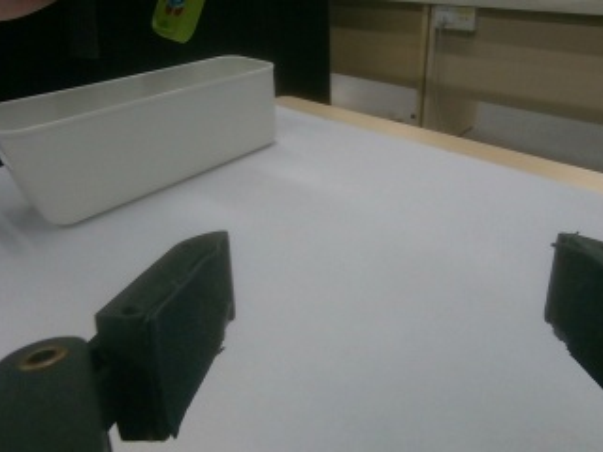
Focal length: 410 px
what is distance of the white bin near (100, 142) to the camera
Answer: 356 millimetres or so.
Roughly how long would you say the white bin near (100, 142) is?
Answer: close to 260 millimetres
